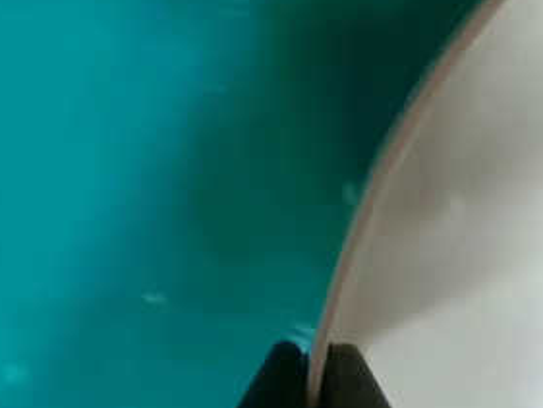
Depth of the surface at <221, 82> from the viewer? 145 millimetres
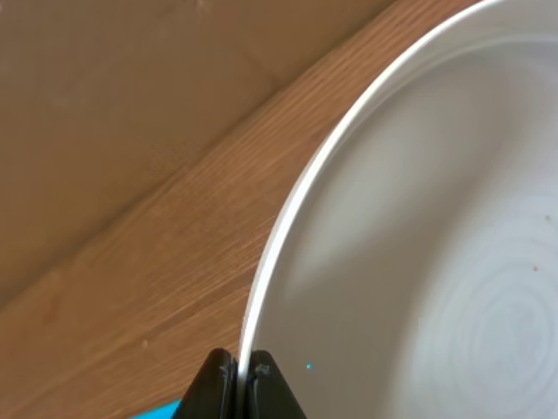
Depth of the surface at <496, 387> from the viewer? 158 millimetres
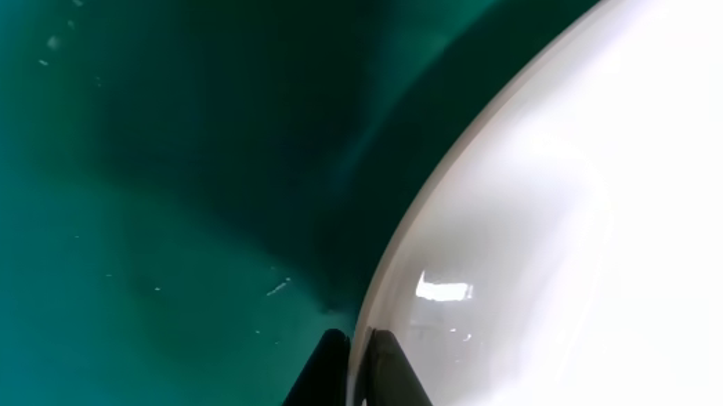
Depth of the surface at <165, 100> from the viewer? 84 millimetres
